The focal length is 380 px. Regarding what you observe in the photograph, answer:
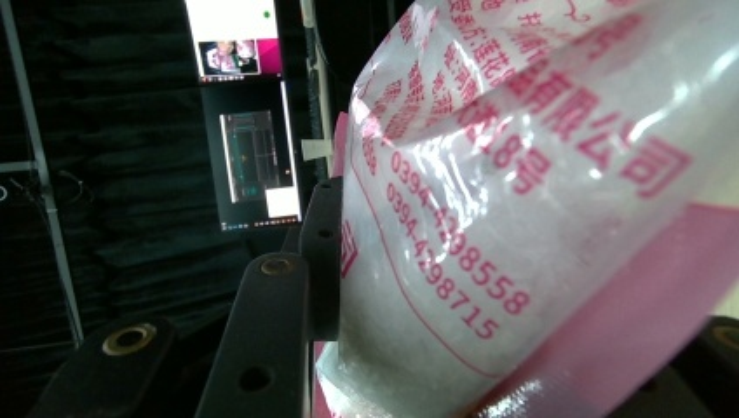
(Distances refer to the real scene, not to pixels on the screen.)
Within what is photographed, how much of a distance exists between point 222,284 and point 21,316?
1.39 meters

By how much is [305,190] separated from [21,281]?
2179 millimetres

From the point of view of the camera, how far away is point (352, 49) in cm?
131.3

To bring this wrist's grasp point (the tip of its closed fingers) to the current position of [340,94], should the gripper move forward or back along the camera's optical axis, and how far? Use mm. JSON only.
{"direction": "forward", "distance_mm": 1330}

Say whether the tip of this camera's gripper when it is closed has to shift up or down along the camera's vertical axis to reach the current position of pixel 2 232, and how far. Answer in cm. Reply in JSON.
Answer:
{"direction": "down", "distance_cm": 14.8}

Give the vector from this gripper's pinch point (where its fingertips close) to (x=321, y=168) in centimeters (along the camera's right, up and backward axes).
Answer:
(-25.6, 21.9, -183.1)

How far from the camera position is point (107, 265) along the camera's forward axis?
2.64m

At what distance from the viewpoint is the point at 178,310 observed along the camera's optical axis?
273.2 cm

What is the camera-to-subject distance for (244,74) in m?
2.01

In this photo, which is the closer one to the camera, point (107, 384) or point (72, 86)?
point (107, 384)

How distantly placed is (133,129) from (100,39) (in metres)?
0.59

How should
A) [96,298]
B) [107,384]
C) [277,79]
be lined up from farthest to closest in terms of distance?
[96,298] > [277,79] > [107,384]

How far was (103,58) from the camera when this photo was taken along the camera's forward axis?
2.42 metres

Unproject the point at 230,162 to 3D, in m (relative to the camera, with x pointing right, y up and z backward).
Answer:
(-0.764, 0.257, -2.082)

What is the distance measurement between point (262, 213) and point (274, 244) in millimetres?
264

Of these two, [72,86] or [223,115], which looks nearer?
[223,115]

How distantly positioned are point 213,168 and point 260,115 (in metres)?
0.39

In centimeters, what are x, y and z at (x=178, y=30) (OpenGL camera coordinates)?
(-123.8, 116.2, -243.5)

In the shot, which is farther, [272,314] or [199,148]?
[199,148]

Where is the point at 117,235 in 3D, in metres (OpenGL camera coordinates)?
(-1.757, -0.186, -2.620)

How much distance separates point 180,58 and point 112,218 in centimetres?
119.2

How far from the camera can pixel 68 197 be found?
254.7 cm

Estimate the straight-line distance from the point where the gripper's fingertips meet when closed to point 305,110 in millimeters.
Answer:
2074

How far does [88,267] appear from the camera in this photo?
2.63 metres

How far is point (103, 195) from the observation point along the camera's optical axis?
2.57m

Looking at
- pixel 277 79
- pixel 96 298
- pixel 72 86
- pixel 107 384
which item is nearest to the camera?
pixel 107 384

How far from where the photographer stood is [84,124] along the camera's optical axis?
248.2 cm
